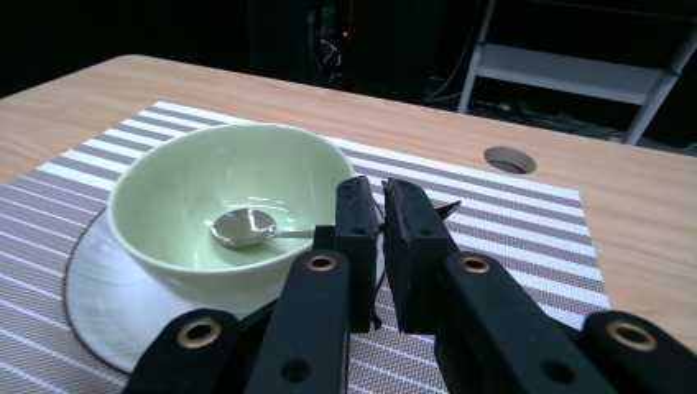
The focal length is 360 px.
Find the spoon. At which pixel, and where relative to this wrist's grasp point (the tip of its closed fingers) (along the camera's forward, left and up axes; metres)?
[244,227], offset (0.112, 0.074, -0.012)

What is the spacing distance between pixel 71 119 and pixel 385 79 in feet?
5.086

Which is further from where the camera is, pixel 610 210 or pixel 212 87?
pixel 212 87

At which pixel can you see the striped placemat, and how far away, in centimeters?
[508,238], 26.4 centimeters

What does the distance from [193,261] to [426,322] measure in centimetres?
17.2

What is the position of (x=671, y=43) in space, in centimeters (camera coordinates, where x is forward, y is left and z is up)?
(144.1, -131.3, 62.4)

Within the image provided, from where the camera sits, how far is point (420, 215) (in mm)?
85

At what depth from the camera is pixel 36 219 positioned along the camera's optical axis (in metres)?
0.258

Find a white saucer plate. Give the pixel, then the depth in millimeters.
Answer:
(106, 302), 189 millimeters

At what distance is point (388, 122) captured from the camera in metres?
0.399

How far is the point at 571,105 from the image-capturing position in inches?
72.86

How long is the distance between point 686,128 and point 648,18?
0.581m

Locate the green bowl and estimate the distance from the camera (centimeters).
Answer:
(204, 197), 23.1 centimeters

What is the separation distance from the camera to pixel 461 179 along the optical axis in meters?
0.319

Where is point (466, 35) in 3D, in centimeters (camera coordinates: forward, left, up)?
(174.6, -58.3, 79.6)

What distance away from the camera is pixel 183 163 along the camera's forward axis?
0.712 ft

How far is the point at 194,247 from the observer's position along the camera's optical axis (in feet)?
0.717

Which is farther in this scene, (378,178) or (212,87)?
(212,87)

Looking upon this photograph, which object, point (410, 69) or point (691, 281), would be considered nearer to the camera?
point (691, 281)

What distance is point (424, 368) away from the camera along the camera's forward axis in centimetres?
18.7

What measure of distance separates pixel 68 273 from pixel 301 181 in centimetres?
13.4
